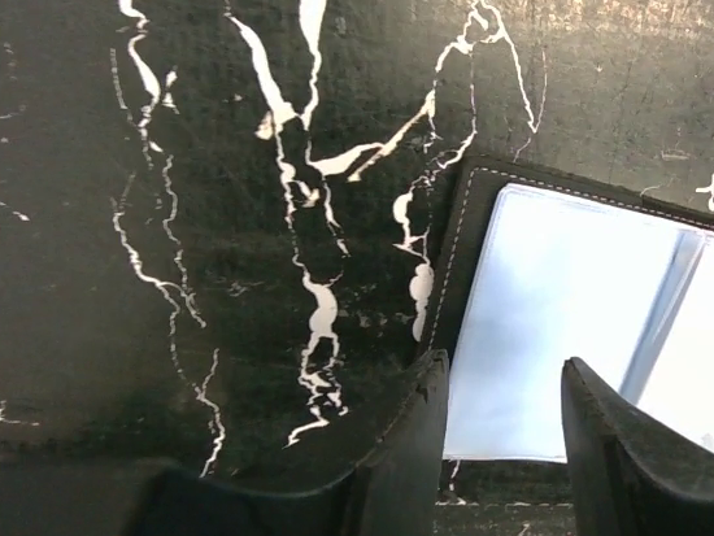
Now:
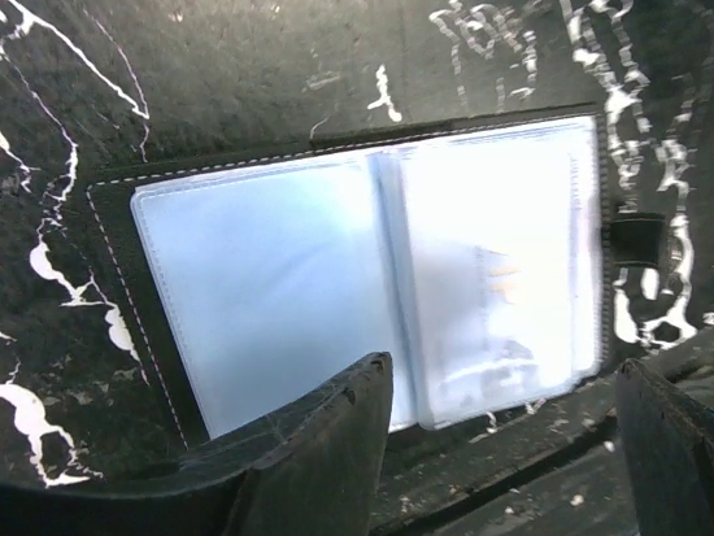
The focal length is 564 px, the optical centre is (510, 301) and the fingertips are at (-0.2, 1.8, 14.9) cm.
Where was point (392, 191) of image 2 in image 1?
[681, 265]
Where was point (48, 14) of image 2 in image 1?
[514, 35]
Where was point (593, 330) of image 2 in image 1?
out of view
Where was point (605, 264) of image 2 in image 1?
out of view
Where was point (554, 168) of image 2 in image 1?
out of view
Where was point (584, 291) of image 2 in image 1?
out of view
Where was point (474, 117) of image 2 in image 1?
out of view
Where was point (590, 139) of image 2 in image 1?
out of view
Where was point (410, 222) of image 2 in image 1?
[683, 296]
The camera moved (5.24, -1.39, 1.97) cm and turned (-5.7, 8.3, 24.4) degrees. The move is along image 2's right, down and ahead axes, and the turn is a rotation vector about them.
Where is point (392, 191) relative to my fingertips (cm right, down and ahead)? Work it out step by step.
Match in image 1: (681, 265)
Lens distortion: small
With the camera's turn undone = (681, 265) rotated by (5.7, -8.3, -24.4) degrees = (558, 162)
Parallax in x = 558 - 392 = 166 px
Pixels from centre = 558 - 510 = 48 px
Depth = (focal length * move right - pixels from centre * move ahead) / parallax = (564 * 5.24 - 48 * 1.97) / 166 = (2955.36 - 94.56) / 166 = 2860.8 / 166 = 17.2 cm
Right of the camera = (x - centre x) * depth / focal length = (392 - 510) * 17.2 / 564 = -3.6 cm
Down from the camera = (y - centre y) * depth / focal length = (191 - 301) * 17.2 / 564 = -3.4 cm
Offset = (right, down, depth) - fingertips = (-3.6, -3.4, 17.2) - (-0.2, 1.8, 14.9) = (-3.4, -5.2, 2.3) cm
Between the fingers? no
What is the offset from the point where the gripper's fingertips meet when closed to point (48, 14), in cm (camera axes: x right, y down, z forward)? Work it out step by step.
Match in image 1: (514, 35)
Lens distortion: small
With the camera's turn undone = (514, 35) rotated by (5.7, -8.3, -24.4) degrees = (300, -1)
Parallax in x = 300 - 48 = 252 px
Pixels from centre = 300 - 510 = -210 px
Depth = (focal length * move right - pixels from centre * move ahead) / parallax = (564 * 5.24 - (-210) * 1.97) / 252 = (2955.36 - (-413.7)) / 252 = 3369.06 / 252 = 13.4 cm
Right of the camera: about -11.2 cm
Down from the camera: about -6.9 cm
Offset = (right, down, depth) - fingertips = (-11.2, -6.9, 13.4) - (-0.2, 1.8, 14.9) = (-11.0, -8.7, -1.5) cm
Between the fingers? no
